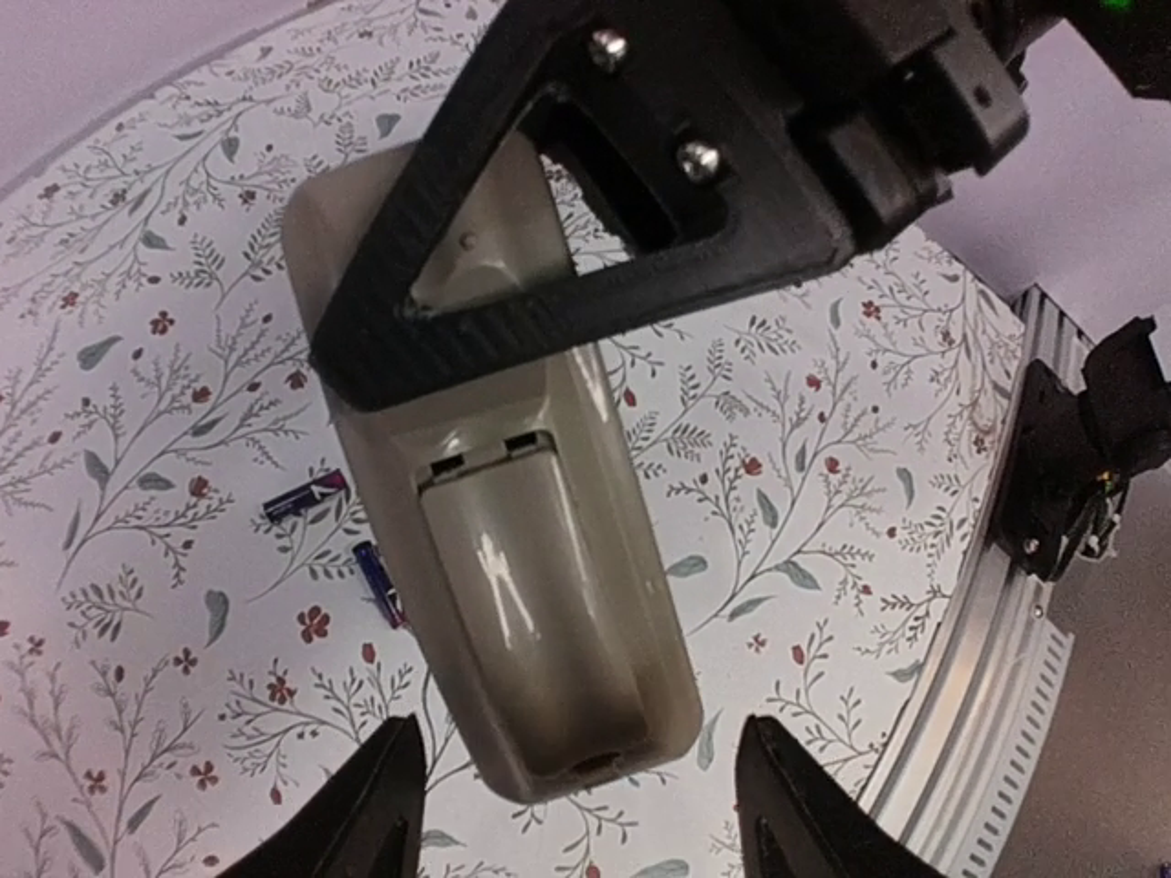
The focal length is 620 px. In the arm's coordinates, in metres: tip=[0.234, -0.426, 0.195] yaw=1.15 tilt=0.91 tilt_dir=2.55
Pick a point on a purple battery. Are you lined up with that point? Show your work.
Purple battery: at (326, 485)
Going straight down, the gripper lands at: (563, 747)
Error right in the picture ~ -0.087 m
Error up in the picture ~ 0.108 m
Picture right, in the arm's axes = (cos(yaw), sin(yaw)) = (cos(1.15), sin(1.15)) = (0.408, 0.913)
Picture up, in the arm's axes = (-sin(yaw), cos(yaw)) = (-0.913, 0.408)
Move = error right * picture right + error up * picture up = -0.087 * (0.408, 0.913) + 0.108 * (-0.913, 0.408) = (-0.134, -0.035) m
Goal = tip + move = (0.234, -0.426) + (-0.134, -0.035) = (0.100, -0.461) m
Length of the move = sqrt((-0.134)**2 + (-0.035)**2) = 0.138 m
Lined up (within 0.02 m)? 0.138 >= 0.02, so no
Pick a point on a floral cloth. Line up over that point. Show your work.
Floral cloth: at (202, 657)
Going straight down, the gripper lands at: (563, 747)
Error right in the picture ~ -0.140 m
Error up in the picture ~ 0.017 m
Picture right, in the arm's axes = (cos(yaw), sin(yaw)) = (cos(1.15), sin(1.15)) = (0.408, 0.913)
Picture up, in the arm's axes = (-sin(yaw), cos(yaw)) = (-0.913, 0.408)
Move = error right * picture right + error up * picture up = -0.140 * (0.408, 0.913) + 0.017 * (-0.913, 0.408) = (-0.073, -0.121) m
Goal = tip + move = (0.234, -0.426) + (-0.073, -0.121) = (0.161, -0.547) m
Length of the move = sqrt((-0.073)**2 + (-0.121)**2) = 0.141 m
Lined up before moving (within 0.02 m)? 0.141 >= 0.02, so no
